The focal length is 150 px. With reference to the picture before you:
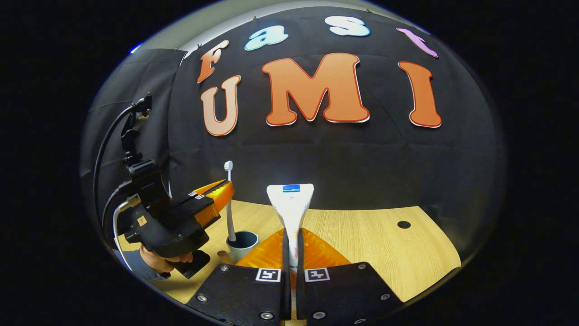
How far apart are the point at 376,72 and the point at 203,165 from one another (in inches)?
37.03

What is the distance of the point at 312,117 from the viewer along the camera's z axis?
1.450 ft

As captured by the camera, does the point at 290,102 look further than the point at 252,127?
No

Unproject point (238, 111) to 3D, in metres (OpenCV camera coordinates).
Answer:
(-0.222, -0.267, 0.534)

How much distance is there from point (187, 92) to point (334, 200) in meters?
1.03

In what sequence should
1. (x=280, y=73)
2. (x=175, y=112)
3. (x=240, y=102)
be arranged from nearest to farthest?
(x=280, y=73) → (x=240, y=102) → (x=175, y=112)

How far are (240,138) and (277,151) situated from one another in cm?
18.1

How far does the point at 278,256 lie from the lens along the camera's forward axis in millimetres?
85

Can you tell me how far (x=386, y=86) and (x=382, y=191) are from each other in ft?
1.35

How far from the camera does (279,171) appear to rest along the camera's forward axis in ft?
1.83

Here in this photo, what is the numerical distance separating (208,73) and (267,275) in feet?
3.03

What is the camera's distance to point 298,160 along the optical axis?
0.52m

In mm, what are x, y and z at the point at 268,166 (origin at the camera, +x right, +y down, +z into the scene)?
(-90, -5, 568)

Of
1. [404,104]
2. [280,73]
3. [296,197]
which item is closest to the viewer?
[296,197]

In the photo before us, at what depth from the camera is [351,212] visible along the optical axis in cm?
49.0

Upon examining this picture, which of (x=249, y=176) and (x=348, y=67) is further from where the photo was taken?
(x=249, y=176)

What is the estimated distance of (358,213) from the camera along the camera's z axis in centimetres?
47.0

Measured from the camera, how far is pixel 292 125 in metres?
0.48

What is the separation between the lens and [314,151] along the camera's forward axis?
48.5 centimetres

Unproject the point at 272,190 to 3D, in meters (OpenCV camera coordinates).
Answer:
(-0.021, 0.029, 0.157)

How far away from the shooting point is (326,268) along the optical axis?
0.208ft

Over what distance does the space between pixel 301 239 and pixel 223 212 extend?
1.833ft
